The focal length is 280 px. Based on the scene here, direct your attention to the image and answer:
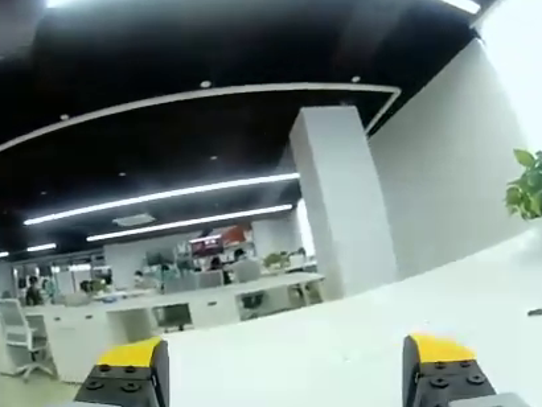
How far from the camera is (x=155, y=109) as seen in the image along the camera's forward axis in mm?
2608

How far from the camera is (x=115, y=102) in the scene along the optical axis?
7.377 feet

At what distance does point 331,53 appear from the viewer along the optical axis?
2163 mm

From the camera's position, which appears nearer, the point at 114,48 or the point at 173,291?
the point at 114,48

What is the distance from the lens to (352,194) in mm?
2955

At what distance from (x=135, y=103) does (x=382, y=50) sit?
2257mm

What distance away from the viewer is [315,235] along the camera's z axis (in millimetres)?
3302

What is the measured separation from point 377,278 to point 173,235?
10.690 ft

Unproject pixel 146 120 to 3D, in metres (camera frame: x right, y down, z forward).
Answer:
(-1.356, -0.901, 2.740)

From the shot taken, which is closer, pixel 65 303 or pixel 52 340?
pixel 52 340

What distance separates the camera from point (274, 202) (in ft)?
15.636

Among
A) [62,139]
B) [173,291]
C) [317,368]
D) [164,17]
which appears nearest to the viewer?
[317,368]

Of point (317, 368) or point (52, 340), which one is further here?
point (52, 340)

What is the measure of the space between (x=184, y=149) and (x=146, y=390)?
11.921 ft

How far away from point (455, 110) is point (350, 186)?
139.8 cm

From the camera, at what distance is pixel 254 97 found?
277.9 cm

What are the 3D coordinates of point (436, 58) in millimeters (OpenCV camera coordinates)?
(1539, -1375, 2034)

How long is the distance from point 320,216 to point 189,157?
1924 millimetres

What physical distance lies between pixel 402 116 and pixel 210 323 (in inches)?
112.52

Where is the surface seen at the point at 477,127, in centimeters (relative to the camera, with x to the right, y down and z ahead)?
(169.3, -64.3, 178.4)

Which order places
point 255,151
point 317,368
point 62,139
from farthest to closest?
point 255,151, point 62,139, point 317,368

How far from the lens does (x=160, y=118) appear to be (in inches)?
108.81

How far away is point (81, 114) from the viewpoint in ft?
7.143
